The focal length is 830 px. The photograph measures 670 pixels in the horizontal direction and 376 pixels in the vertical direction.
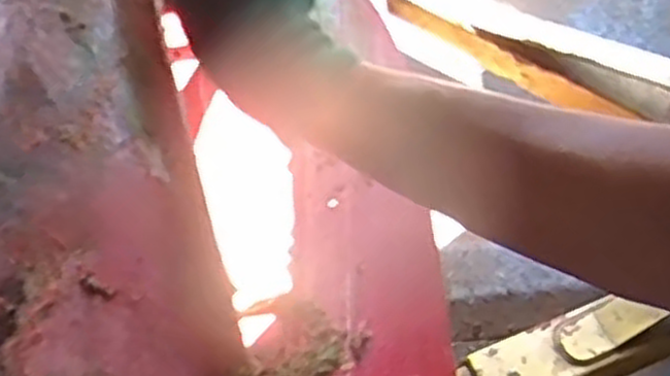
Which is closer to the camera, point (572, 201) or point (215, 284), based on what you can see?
point (572, 201)

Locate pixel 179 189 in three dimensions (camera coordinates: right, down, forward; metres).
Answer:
(-0.081, 0.001, 0.464)

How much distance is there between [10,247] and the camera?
0.370 m

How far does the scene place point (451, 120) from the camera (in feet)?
1.274

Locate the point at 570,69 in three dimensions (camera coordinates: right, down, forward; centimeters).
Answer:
(48.2, -24.5, 167.1)

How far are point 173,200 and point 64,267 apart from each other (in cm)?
8.5

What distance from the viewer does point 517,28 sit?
1760mm

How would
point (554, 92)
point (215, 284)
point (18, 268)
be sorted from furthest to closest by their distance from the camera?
point (554, 92) → point (215, 284) → point (18, 268)

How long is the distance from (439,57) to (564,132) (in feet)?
5.235

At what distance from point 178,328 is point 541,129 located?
20.4 cm

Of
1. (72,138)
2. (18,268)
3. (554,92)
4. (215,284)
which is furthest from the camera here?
(554,92)

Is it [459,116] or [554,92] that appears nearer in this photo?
[459,116]

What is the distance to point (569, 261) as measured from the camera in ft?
1.333

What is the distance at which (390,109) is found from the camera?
39.4 centimetres

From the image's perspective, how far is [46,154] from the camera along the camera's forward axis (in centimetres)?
39.8

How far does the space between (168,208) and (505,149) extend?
0.181 meters

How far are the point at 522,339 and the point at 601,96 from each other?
1.966 ft

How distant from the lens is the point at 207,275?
0.459 meters

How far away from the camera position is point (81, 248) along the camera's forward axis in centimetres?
39.4

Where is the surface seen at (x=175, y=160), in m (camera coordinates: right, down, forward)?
(-0.084, -0.014, 0.470)

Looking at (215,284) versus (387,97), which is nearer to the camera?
(387,97)

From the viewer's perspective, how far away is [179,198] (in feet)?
1.516
